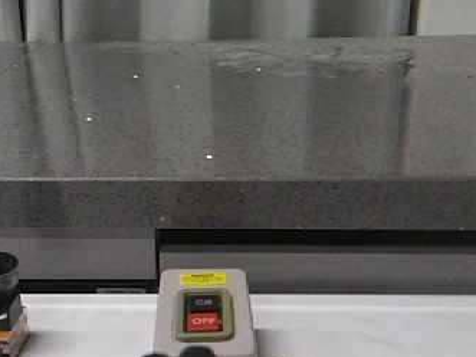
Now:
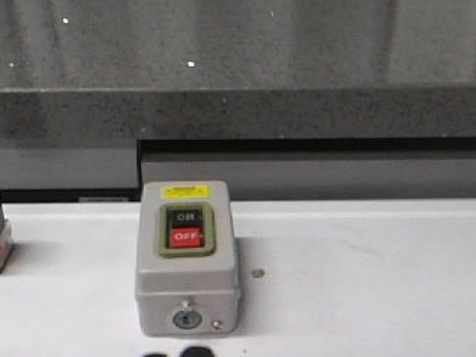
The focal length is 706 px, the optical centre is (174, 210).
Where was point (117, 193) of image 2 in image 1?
[134, 284]
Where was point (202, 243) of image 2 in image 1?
[220, 328]
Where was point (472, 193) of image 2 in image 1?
out of view
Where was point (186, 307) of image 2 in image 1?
out of view
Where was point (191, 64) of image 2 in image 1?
[210, 157]
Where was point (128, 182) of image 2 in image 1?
[146, 273]
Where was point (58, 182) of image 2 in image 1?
[76, 271]
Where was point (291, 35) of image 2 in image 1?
[306, 132]
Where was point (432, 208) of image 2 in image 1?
[453, 302]
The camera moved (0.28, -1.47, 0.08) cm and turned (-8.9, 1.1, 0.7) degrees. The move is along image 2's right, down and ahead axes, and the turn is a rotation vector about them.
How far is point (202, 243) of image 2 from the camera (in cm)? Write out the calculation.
Match in image 1: (220, 328)
Lens distortion: small
Corrected for the turn = (220, 328) rotated by (8.9, -1.1, -0.7) degrees = (207, 217)
Shift in y = 217 - 243 = -26 px
Pixels from centre = 217 - 210 = 7 px
Depth = (focal length * move down - pixels from centre * move ahead) / shift = (706 * (-1.47) - 7 * 0.08) / (-26) = (-1037.82 - 0.56) / (-26) = -1038.38 / (-26) = 39.9 cm
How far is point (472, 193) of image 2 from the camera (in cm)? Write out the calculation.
Match in image 1: out of view, so can't triangulate
Depth: about 54.1 cm
